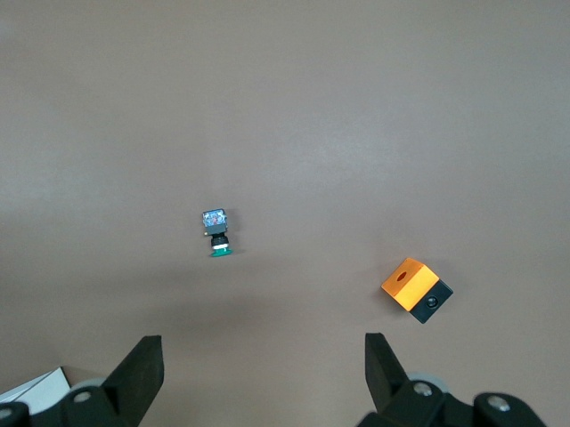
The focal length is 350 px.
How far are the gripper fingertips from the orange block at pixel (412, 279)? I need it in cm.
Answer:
42.9 cm
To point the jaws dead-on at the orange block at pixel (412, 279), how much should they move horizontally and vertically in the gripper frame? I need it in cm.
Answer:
right by 21.1 cm, then down by 8.5 cm
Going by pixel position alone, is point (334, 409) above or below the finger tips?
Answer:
below
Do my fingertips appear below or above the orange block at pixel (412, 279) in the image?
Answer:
below
